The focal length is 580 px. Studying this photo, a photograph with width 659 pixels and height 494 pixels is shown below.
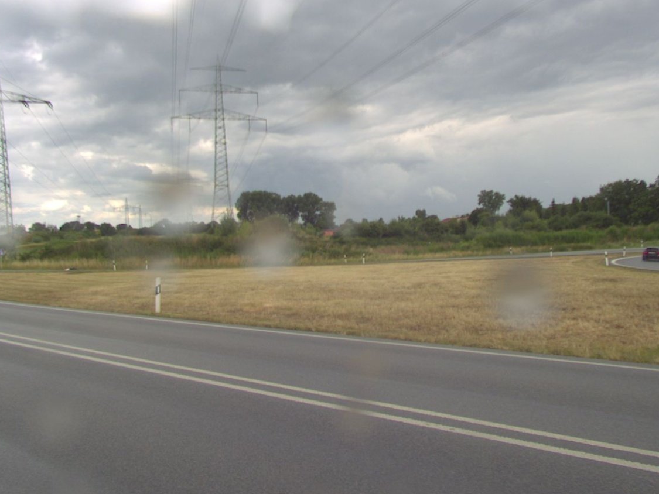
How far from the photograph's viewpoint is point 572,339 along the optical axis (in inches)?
437

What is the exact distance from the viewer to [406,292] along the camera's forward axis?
23092 mm

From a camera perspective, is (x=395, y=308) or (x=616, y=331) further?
(x=395, y=308)

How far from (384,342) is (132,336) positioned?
516cm

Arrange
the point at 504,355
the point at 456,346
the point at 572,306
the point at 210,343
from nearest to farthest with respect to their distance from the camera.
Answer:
the point at 504,355 < the point at 456,346 < the point at 210,343 < the point at 572,306

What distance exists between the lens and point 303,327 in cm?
1280

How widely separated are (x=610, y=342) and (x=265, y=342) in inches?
246

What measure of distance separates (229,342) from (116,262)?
72.4 metres

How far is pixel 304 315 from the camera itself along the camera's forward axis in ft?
53.4

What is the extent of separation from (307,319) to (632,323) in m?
7.56

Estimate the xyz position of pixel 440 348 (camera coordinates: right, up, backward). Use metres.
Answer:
(1.83, -1.64, -9.77)

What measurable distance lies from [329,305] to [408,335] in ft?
21.7

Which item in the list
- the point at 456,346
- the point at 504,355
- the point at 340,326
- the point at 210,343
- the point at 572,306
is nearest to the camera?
the point at 504,355

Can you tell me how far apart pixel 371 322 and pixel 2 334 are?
830 centimetres

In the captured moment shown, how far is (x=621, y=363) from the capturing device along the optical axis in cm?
833

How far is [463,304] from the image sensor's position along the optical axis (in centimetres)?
1677

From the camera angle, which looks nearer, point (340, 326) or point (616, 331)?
point (616, 331)

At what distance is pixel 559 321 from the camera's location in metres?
13.1

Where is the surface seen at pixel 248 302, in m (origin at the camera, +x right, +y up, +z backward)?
(-2.86, -1.87, -20.27)

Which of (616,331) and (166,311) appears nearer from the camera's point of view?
(616,331)

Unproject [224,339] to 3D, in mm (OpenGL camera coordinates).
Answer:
(-2041, -1726, -11218)

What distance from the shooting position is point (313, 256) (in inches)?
3134

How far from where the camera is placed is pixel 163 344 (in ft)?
34.4
